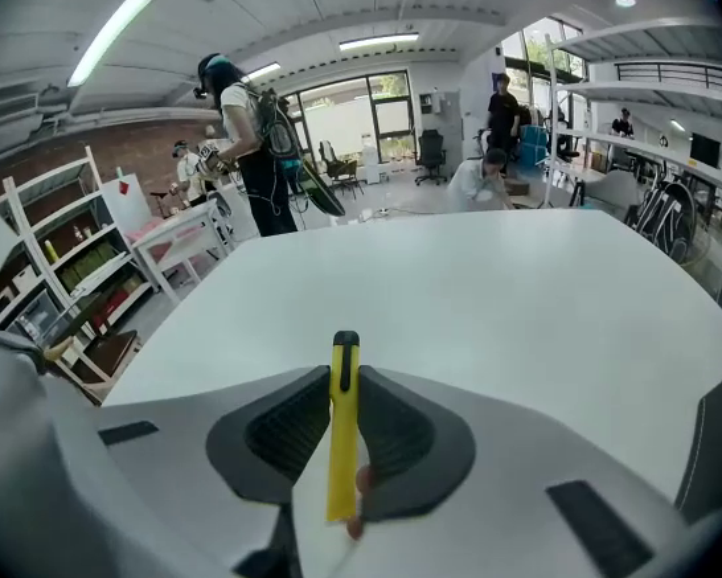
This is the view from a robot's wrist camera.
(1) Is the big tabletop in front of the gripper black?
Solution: No, it's white.
(2) Which lies at a shorter distance from the camera: the spot at x=300, y=311 or the spot at x=310, y=356? Reply in plain English.
Solution: The spot at x=310, y=356 sits closer.
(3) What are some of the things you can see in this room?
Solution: There are white tables, metal shelves, office chairs, large windows, ceiling lights and several people.
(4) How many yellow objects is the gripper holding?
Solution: The gripper is holding one yellow object.
(5) At what distance from the camera does the spot at x=427, y=173 appear? No need to be exact. Reply in plain English.
Solution: Approximately 12 ft.
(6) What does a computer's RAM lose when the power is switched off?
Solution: The data stored in it.
